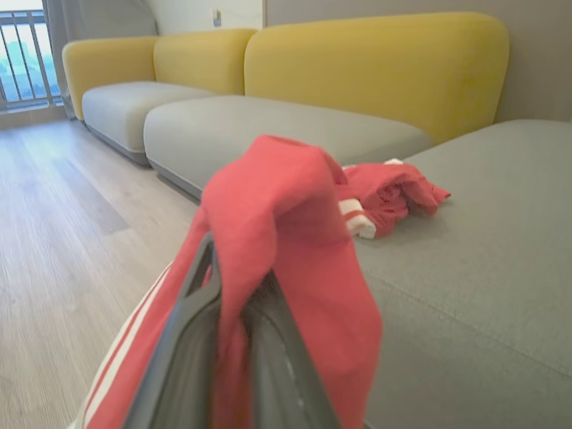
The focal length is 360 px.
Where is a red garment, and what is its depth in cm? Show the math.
Pixel: (385, 190)
Edge pixels: (389, 161), (397, 220)
Size in the image = sqrt((397 - 389)^2 + (220 - 161)^2) = 60 px
True size ≈ 8.4 cm
Depth = focal length * true size / size in the image = 360 * 8.4 / 60 = 50.4 cm
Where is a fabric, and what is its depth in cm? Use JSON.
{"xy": [411, 69], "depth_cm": 116.8}
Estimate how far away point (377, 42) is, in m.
1.250
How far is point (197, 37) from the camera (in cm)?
224.4
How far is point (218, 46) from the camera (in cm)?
200.8
